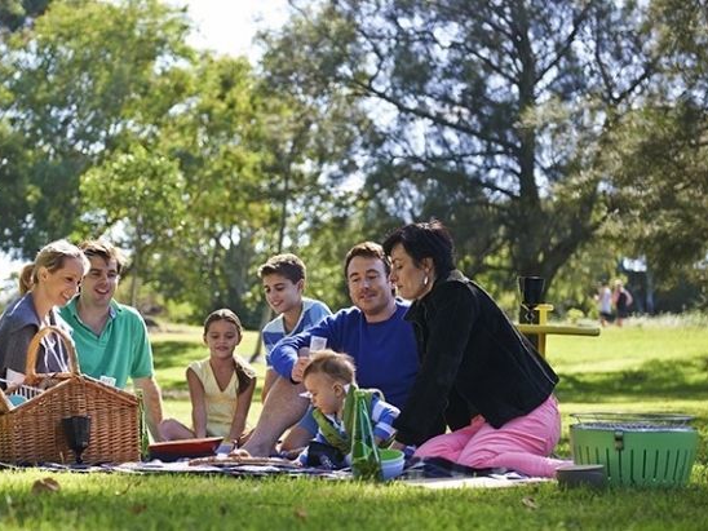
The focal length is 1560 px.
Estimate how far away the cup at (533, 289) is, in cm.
1021.9
